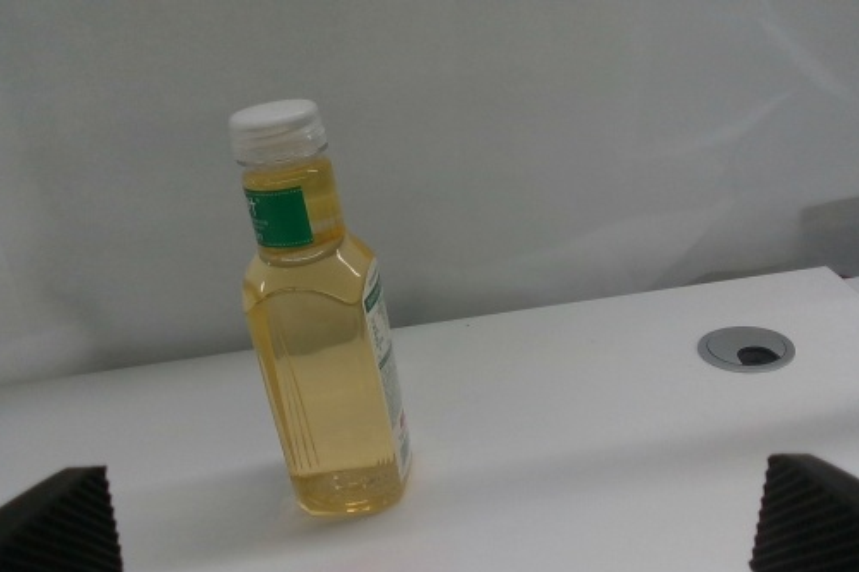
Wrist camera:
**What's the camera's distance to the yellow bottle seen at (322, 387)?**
0.356 m

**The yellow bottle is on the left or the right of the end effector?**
Left

